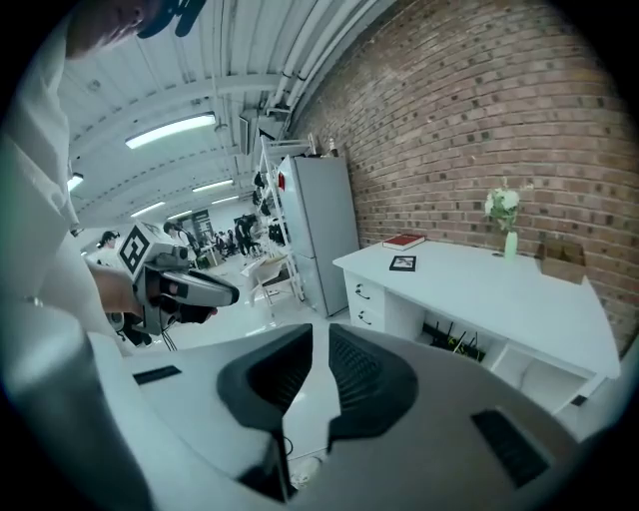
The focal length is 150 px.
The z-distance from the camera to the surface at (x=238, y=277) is 3086 mm.
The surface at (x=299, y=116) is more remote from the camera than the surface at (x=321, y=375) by 907 mm.
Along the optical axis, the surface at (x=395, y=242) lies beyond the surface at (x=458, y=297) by 545 mm.
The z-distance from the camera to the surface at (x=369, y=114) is 912 mm.
